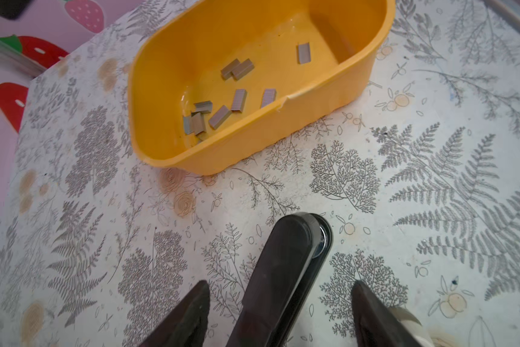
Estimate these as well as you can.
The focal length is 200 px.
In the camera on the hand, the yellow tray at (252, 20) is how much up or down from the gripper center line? up 13.2cm
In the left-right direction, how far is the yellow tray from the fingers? left 3.1cm
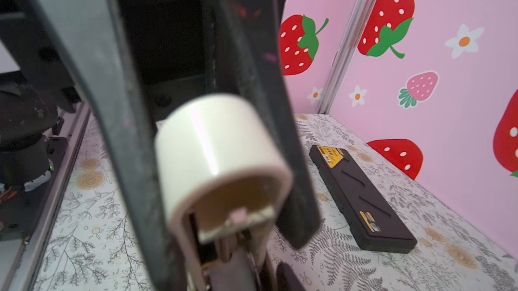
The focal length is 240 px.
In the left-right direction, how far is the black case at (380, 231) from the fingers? right 23.1cm
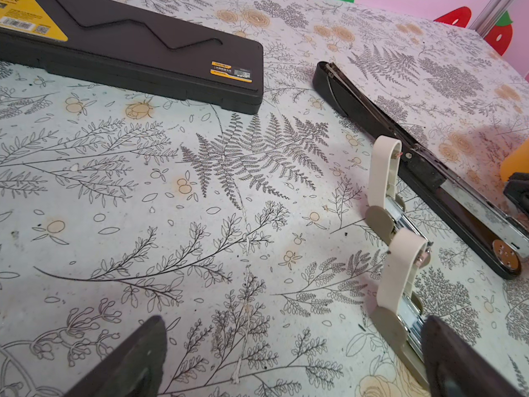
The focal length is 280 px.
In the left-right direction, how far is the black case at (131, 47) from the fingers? left 14.2cm
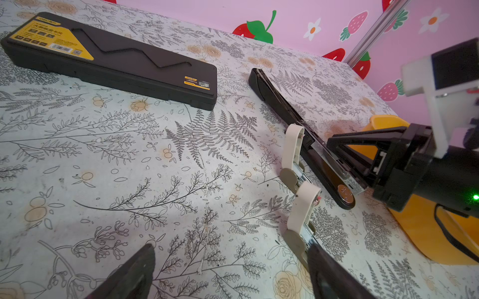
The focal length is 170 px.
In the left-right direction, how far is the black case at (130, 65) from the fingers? left 13.7cm
